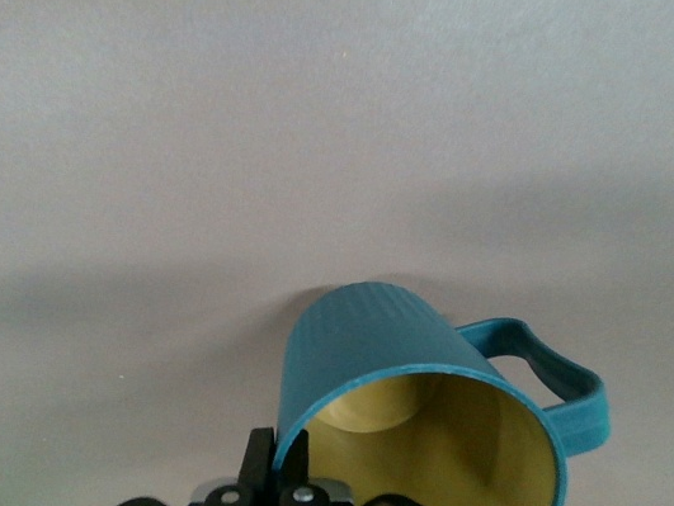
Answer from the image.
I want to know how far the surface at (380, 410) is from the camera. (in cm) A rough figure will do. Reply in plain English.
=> The surface at (380, 410) sits about 22 cm away.
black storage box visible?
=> No.
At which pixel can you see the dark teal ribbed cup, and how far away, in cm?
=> (392, 336), 15 cm
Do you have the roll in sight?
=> No.
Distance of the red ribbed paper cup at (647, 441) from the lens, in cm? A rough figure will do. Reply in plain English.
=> This photo doesn't show any red ribbed paper cup.
